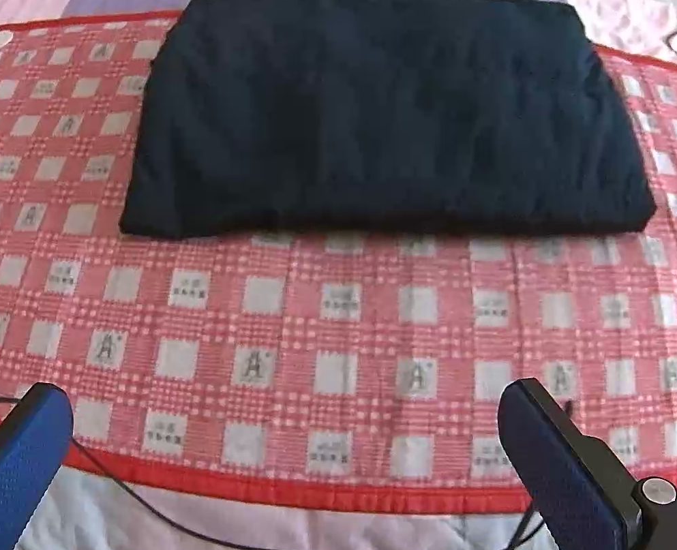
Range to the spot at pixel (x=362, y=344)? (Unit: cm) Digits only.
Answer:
47.6
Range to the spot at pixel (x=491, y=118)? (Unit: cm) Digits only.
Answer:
51.8
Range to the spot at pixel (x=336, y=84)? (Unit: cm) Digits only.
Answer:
53.5
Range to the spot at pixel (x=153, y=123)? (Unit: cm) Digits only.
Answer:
51.7
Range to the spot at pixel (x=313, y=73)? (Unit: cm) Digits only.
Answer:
54.1
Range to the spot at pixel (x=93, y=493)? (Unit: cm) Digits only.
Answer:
38.5
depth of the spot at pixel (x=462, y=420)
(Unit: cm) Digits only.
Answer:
44.9
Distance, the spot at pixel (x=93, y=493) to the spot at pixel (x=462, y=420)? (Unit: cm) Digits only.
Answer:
38.2
